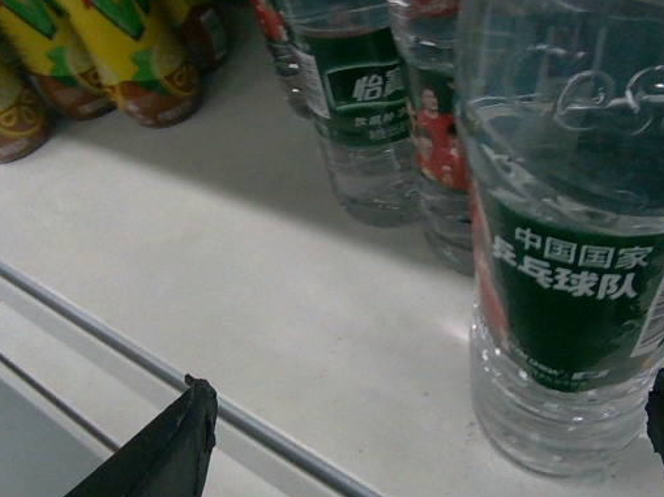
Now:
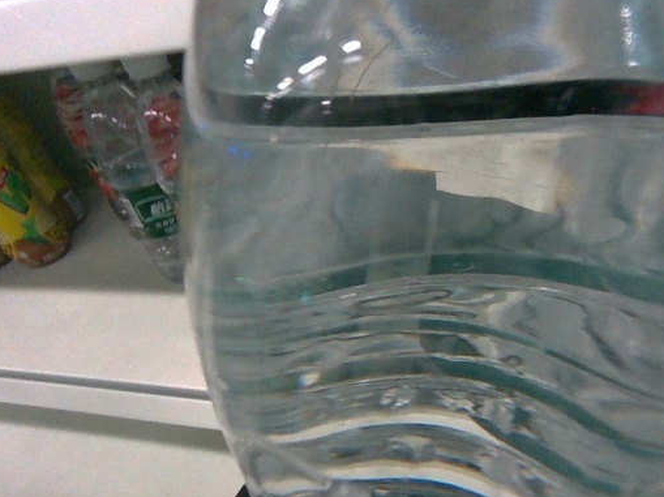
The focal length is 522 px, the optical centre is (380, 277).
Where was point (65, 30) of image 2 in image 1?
out of view
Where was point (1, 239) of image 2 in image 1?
[103, 74]
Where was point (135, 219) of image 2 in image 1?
[316, 97]
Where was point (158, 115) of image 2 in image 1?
out of view
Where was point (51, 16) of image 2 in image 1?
out of view
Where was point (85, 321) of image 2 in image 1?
[205, 251]
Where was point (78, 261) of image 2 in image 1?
[209, 131]
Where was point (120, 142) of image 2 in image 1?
out of view
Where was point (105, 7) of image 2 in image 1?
out of view
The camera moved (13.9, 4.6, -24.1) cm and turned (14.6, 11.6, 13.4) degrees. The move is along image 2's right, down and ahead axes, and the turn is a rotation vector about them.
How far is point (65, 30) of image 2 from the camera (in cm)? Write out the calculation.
Match in image 1: out of view, so can't triangulate
Depth by eye: about 23.2 cm
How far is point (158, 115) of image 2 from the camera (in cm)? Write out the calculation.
Match in image 1: out of view, so can't triangulate
Depth by eye: about 39.7 cm
